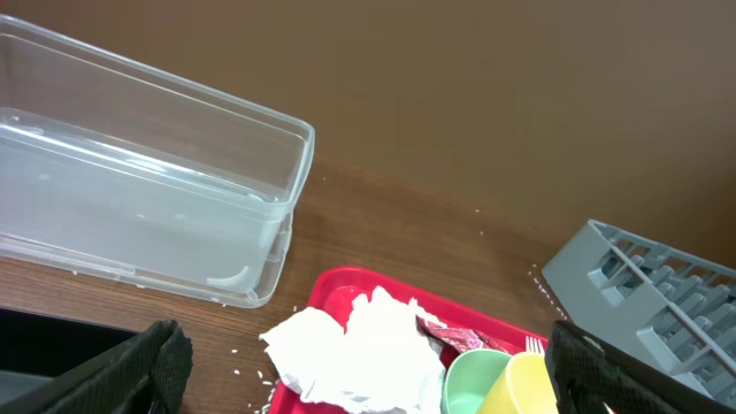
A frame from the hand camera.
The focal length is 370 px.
Compared with the jaws, the green bowl at pixel column 476, row 368 is off to the right.
Relative to the end effector, the red wrapper at pixel column 466, row 339 falls on the right.
In the wrist camera image, the vertical offset of the yellow cup at pixel column 533, row 389 from the gripper's pointing line is 156mm down.
Compared with the jaws, the yellow cup at pixel column 533, row 389 is off to the right.
